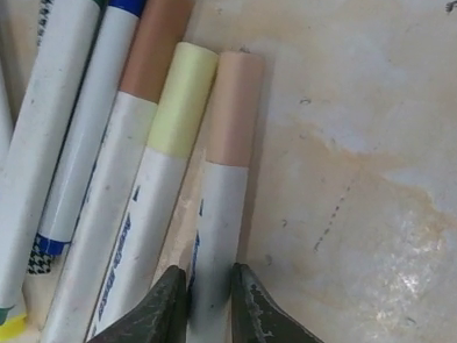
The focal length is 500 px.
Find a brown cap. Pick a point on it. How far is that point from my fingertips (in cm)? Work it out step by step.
Where the fingertips would meet: at (210, 276), depth ≈ 14.9 cm
Brown cap: at (166, 12), depth ≈ 13.7 cm
Ahead = object depth − fingertip depth = 13.7 − 14.9 = -1.2 cm
Right of the fingertips ≈ -1.2 cm
Down from the fingertips ≈ -7.4 cm
Total distance = √(ahead² + right² + down²) = √((-1.2)² + (-1.2)² + (-7.4)²) = 7.6 cm
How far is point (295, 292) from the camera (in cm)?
15.0
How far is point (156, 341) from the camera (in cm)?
8.9
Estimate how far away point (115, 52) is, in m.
0.138
